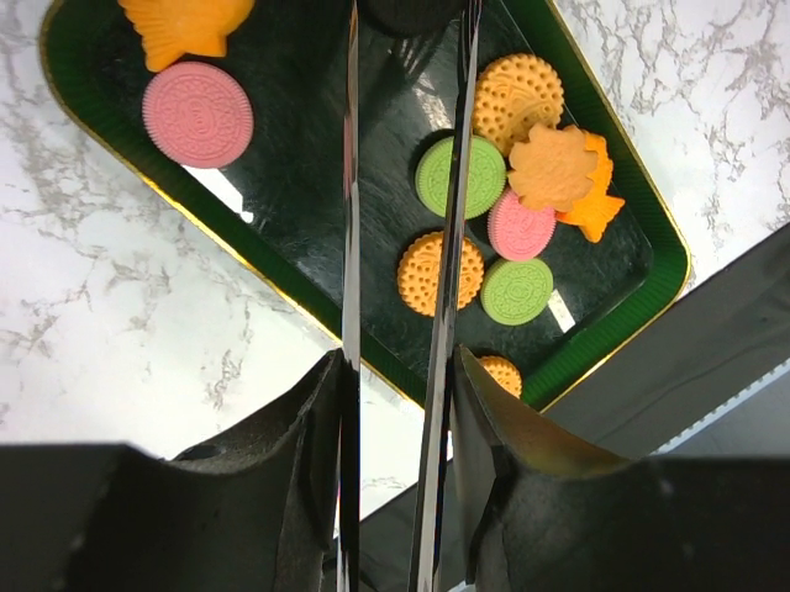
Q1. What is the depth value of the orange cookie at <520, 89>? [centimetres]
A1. roughly 23.0cm

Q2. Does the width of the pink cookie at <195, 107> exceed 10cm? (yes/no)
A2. no

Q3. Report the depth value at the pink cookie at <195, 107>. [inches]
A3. roughly 8.2in

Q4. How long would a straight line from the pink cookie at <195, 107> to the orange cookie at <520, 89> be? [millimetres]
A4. roughly 149mm

